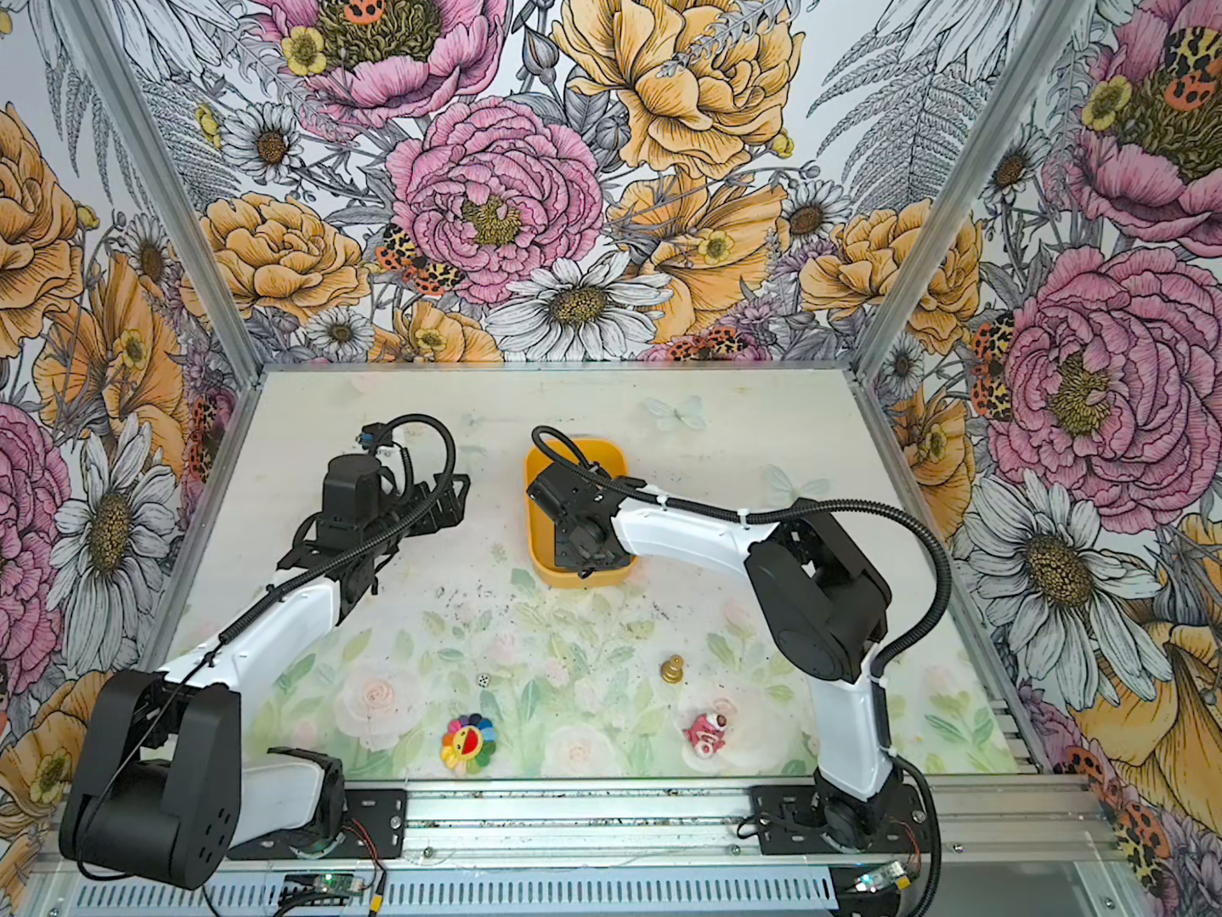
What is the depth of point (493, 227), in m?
1.053
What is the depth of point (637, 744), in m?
0.814
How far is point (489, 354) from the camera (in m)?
1.265
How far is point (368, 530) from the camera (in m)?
0.719
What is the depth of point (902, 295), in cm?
112.7
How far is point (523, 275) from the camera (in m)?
1.122
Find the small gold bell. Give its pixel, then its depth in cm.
(671, 671), 85.0 cm
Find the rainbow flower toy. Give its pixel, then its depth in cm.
(469, 741), 80.0 cm
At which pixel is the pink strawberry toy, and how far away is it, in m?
(707, 735), 0.776 m
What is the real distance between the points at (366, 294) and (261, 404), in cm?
28.5
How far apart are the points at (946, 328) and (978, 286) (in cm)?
9.1
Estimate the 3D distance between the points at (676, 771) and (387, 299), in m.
0.868
